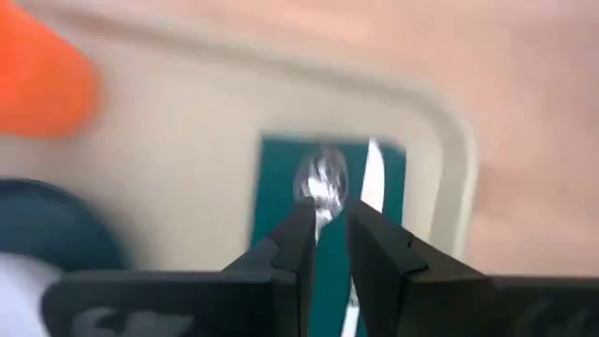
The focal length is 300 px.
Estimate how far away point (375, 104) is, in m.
0.252
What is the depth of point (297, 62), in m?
0.240
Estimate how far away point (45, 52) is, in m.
0.194
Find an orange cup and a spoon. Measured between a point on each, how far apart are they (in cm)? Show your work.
Orange cup: pixel (49, 80), depth ≈ 19.9 cm
Spoon: pixel (321, 176), depth ≈ 24.2 cm
Gap across the image ≈ 19.6 cm
Depth gap = 24.2 - 19.9 = 4.3 cm
Straight-line distance = √(gap across the image² + depth gap²) = √(19.6² + 4.3²) = 20.1 cm
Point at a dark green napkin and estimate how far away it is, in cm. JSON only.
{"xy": [285, 151], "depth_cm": 24.6}
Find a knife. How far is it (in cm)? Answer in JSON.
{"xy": [372, 185], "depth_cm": 24.4}
